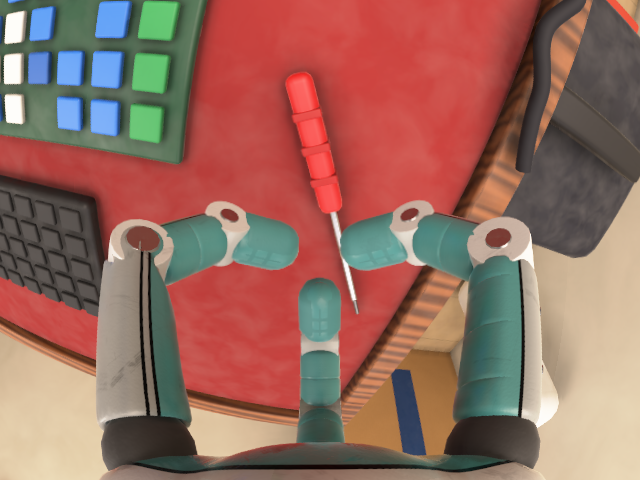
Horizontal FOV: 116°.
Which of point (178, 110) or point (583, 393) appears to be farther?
point (583, 393)

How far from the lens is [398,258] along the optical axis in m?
0.105

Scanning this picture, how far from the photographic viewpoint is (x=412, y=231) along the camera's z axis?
0.095 m

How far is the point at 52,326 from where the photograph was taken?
45.0 centimetres

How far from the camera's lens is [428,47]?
0.221 metres

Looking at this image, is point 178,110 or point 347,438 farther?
point 347,438

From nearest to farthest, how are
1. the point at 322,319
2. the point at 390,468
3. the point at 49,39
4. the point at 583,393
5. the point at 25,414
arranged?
1. the point at 390,468
2. the point at 322,319
3. the point at 49,39
4. the point at 583,393
5. the point at 25,414

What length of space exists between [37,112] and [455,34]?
16.51 inches

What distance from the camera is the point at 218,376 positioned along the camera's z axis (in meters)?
0.497

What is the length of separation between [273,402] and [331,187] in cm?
46.3

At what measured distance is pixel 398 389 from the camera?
140.9 centimetres

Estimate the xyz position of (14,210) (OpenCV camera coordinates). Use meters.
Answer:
(-0.401, -0.039, 0.276)

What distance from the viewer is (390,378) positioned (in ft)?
4.785

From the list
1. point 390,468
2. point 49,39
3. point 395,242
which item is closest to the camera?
point 390,468

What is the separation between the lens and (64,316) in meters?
0.427

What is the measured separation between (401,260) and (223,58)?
227mm

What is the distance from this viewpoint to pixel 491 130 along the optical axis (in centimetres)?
26.1

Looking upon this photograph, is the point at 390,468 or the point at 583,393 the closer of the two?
the point at 390,468

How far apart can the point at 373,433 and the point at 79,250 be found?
1.320m

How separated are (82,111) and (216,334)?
1.109 ft

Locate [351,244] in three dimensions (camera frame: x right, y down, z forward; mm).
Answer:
(11, 2, 109)

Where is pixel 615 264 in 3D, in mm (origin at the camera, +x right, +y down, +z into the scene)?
(1051, 87, 774)
